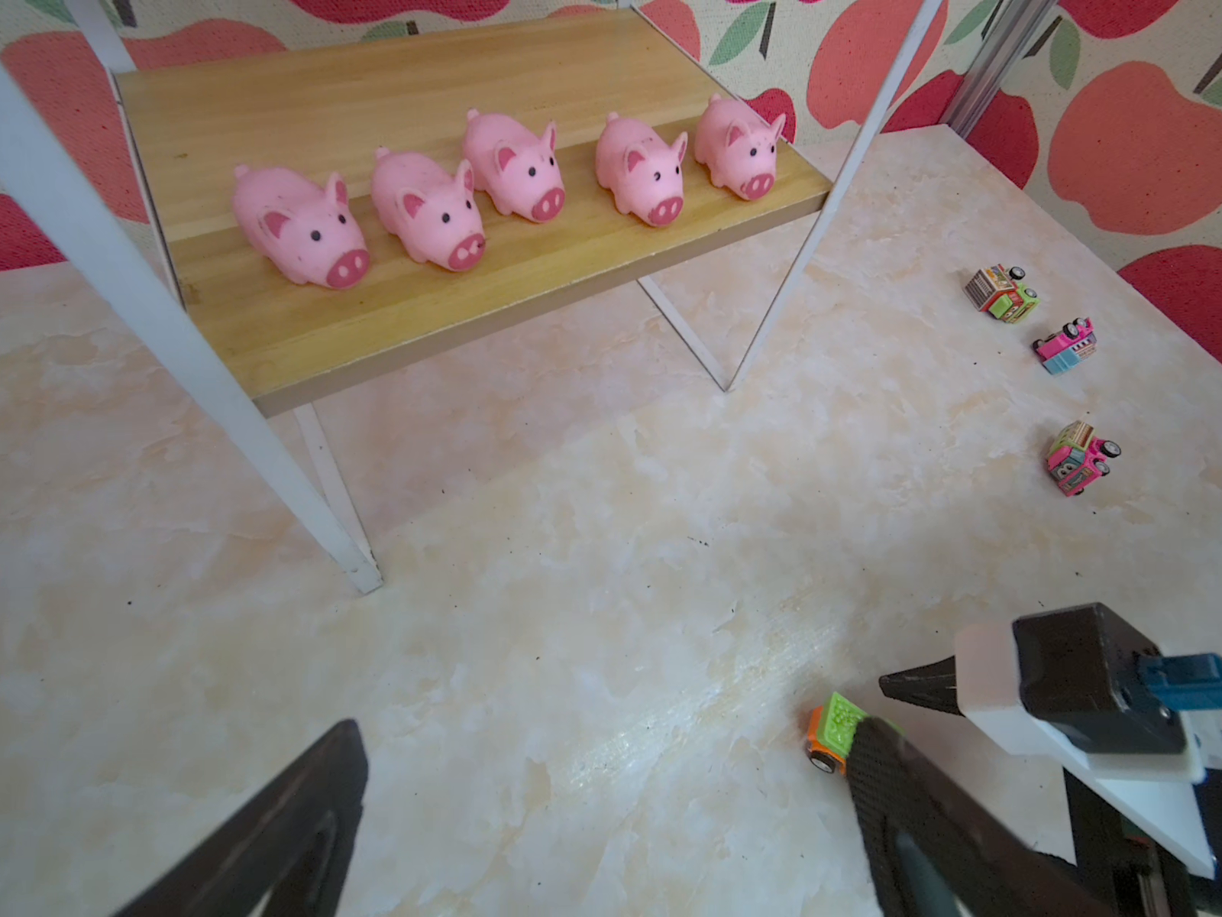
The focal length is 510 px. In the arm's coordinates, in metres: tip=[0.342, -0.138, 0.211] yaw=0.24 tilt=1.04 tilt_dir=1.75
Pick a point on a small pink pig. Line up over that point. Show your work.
Small pink pig: pixel (297, 221)
Where the gripper would land: (562, 780)
Offset right in the picture: about -0.101 m
Offset up in the picture: about 0.144 m
Picture right, in the arm's axes = (cos(yaw), sin(yaw)) = (cos(0.24), sin(0.24)) = (0.971, 0.238)
Picture up, in the arm's axes = (-sin(yaw), cos(yaw)) = (-0.238, 0.971)
Move = offset right * picture right + offset up * picture up = -0.101 * (0.971, 0.238) + 0.144 * (-0.238, 0.971) = (-0.132, 0.116) m
Goal = tip + move = (0.342, -0.138) + (-0.132, 0.116) = (0.210, -0.022) m
Distance to move = sqrt((-0.132)^2 + 0.116^2) = 0.176 m
Lined up before the move (within 0.02 m)? 0.176 >= 0.02, so no
